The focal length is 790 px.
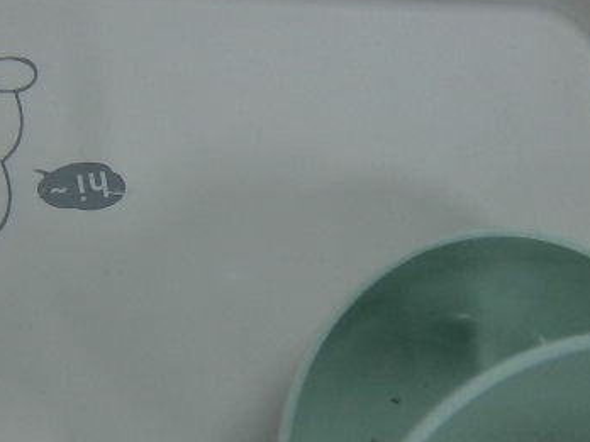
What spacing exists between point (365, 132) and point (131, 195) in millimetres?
86

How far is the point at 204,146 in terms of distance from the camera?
27.3 centimetres

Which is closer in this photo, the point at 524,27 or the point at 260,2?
the point at 260,2

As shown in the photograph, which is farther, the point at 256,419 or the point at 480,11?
the point at 480,11

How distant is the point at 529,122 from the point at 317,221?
3.56 inches

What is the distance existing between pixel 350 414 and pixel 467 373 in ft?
0.150

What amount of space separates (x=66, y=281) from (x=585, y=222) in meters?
0.190

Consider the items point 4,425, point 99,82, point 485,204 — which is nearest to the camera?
point 4,425

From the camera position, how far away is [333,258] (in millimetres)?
277

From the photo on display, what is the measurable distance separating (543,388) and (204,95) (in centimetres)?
15.2

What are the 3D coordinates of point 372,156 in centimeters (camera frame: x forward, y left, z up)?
(28.5, -2.8, 2.3)

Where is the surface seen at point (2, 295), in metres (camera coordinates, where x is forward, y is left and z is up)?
(0.252, 0.095, -0.024)

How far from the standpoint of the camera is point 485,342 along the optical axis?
0.270m

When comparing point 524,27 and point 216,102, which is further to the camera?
point 524,27

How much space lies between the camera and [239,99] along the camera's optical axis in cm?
27.8

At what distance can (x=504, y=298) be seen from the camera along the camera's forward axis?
0.854 ft

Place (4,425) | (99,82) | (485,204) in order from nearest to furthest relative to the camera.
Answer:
(4,425)
(99,82)
(485,204)

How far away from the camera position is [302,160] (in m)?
0.280

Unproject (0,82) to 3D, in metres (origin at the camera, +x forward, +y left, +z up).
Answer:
(0.261, 0.098, 0.046)

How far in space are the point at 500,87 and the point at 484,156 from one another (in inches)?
1.08

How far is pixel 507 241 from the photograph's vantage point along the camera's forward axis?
9.46 inches

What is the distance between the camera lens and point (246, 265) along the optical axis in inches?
10.65

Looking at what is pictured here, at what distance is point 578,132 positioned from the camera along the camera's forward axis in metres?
0.304
